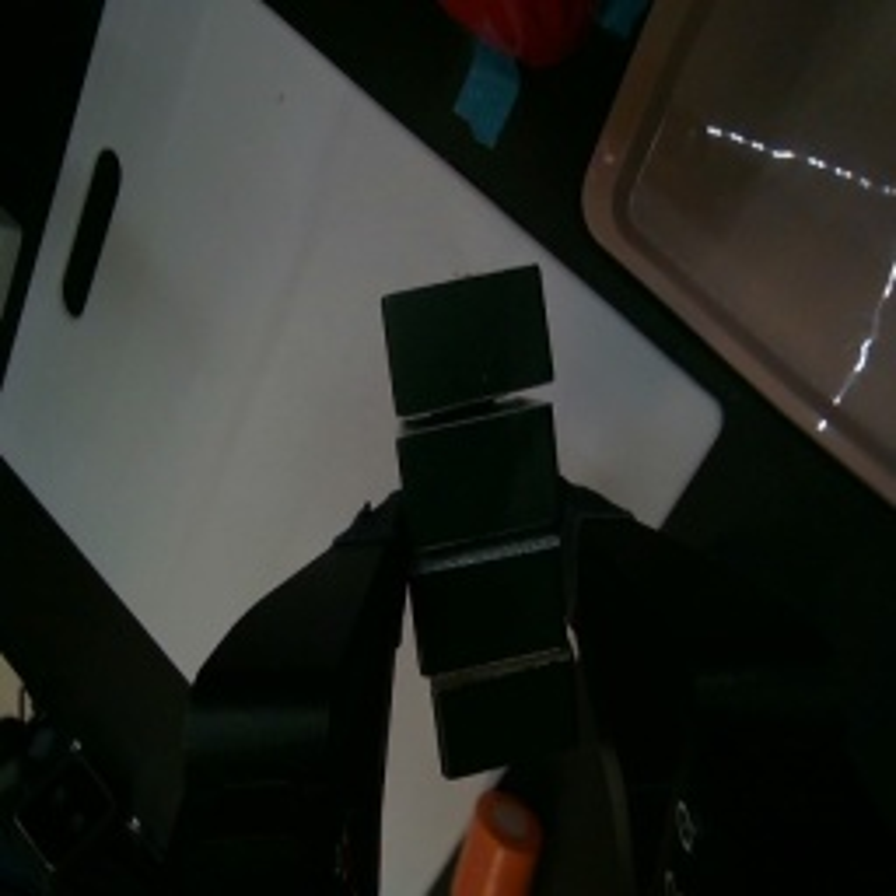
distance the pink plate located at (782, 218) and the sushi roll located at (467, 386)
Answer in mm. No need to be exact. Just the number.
177

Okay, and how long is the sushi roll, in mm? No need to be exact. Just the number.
34

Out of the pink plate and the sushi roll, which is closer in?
sushi roll

